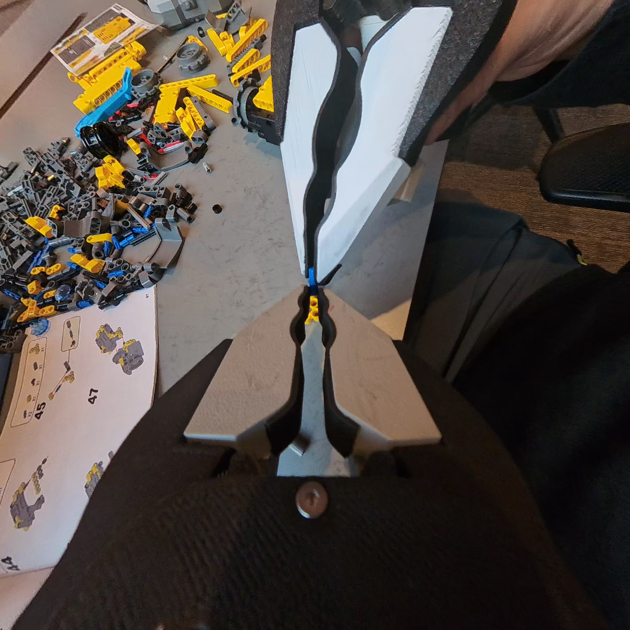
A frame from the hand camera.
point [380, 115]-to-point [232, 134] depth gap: 6.9 inches.
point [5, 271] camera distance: 10.2 inches.
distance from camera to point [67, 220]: 9.9 inches.
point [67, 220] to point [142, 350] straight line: 6.3 inches.
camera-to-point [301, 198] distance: 4.9 inches.
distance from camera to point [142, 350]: 8.2 inches.
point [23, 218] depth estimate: 10.9 inches.
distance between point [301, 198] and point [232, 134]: 8.4 inches.
